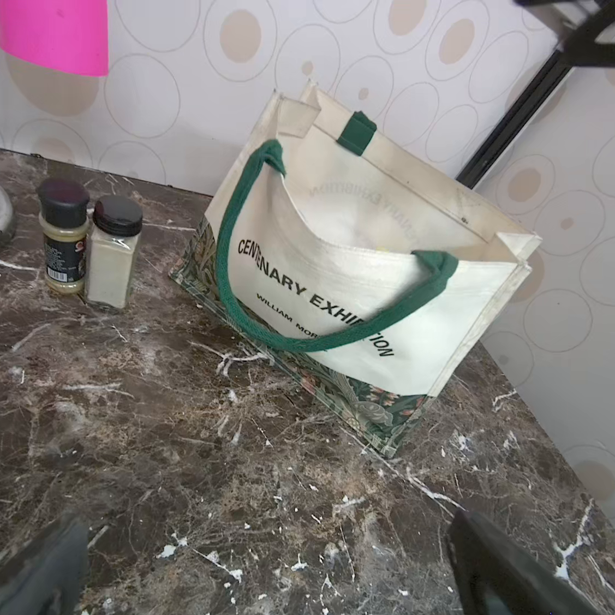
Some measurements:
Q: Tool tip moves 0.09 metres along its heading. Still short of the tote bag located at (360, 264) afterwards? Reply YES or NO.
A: YES
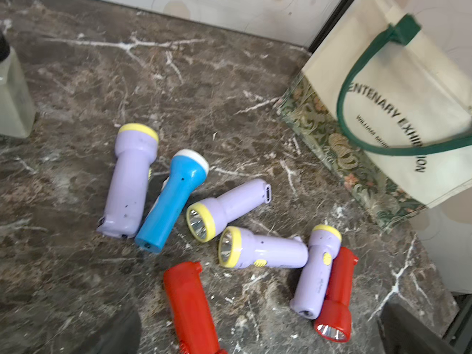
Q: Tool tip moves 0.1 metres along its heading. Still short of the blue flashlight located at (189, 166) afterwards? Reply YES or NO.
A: YES
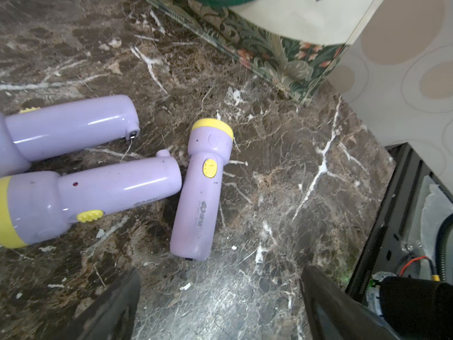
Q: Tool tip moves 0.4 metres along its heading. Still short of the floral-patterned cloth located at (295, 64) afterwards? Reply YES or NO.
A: NO
